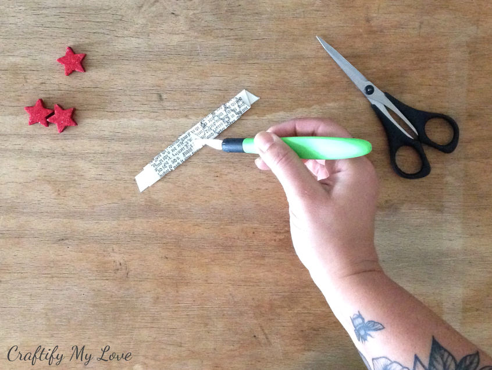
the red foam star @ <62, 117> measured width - 24mm.
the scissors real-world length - 164mm.
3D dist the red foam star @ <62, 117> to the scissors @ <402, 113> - 329mm.
